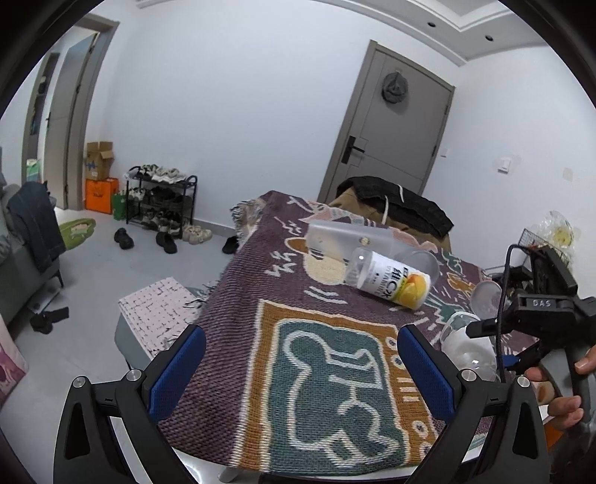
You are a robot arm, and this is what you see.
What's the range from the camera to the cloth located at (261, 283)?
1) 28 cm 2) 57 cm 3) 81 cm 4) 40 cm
1)
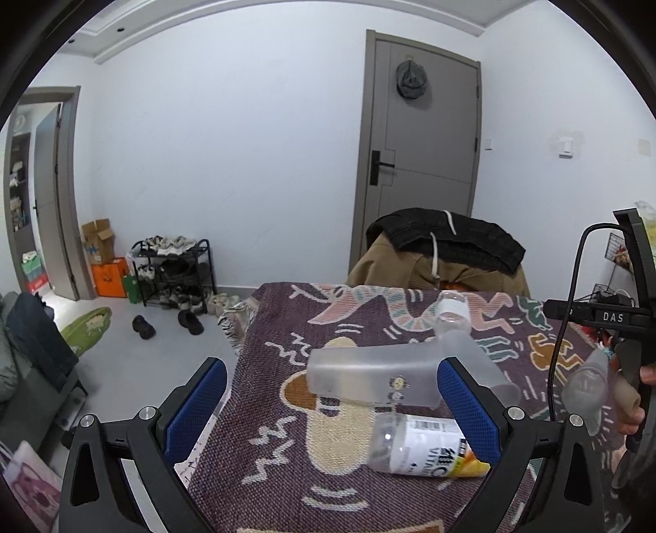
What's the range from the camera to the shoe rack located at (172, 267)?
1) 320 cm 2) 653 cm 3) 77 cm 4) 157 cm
4)
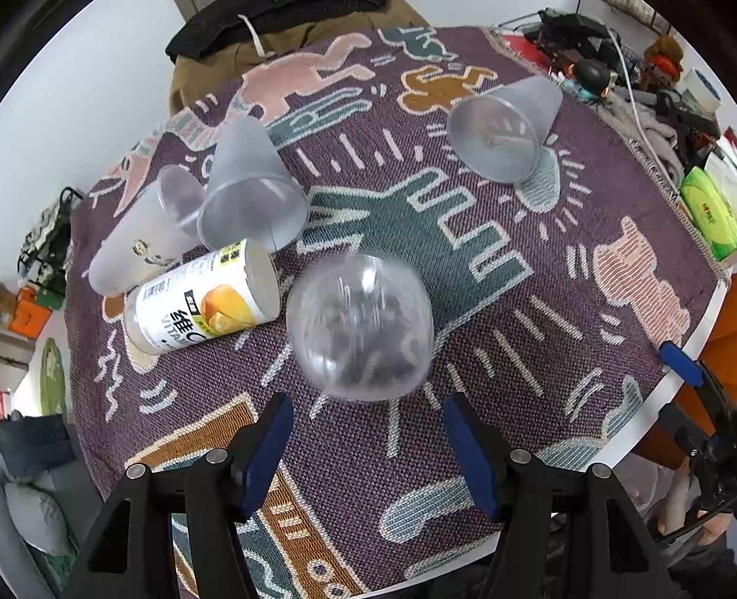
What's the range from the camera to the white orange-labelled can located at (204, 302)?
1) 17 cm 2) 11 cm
1)
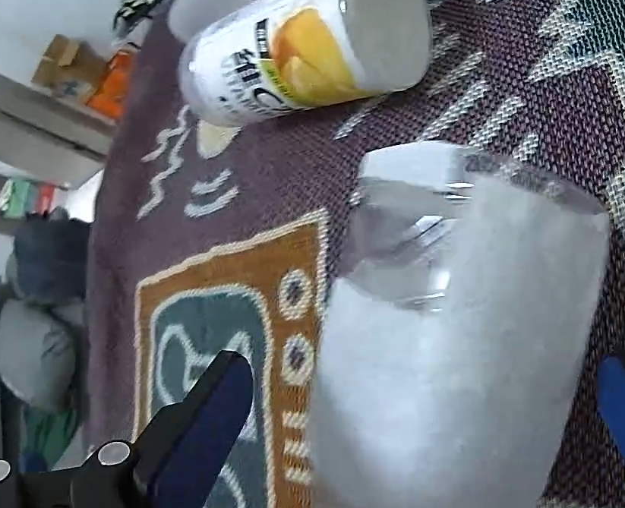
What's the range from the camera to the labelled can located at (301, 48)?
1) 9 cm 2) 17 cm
2)
